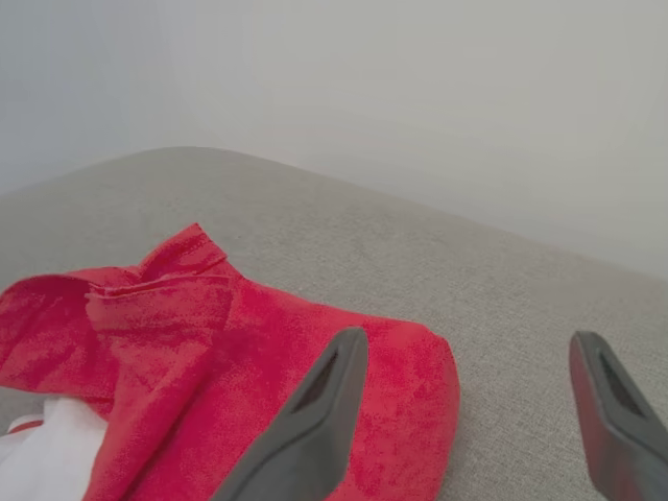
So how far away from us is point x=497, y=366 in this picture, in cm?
Estimated at 27.6 centimetres.
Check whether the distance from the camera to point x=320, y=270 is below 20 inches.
Yes.
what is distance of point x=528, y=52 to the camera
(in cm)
That's 46.9 centimetres.
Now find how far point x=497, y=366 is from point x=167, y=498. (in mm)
That's roughly 167 millimetres.
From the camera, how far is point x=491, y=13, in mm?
About 477 millimetres.
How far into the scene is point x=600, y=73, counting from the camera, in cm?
It's about 43.4 centimetres away.
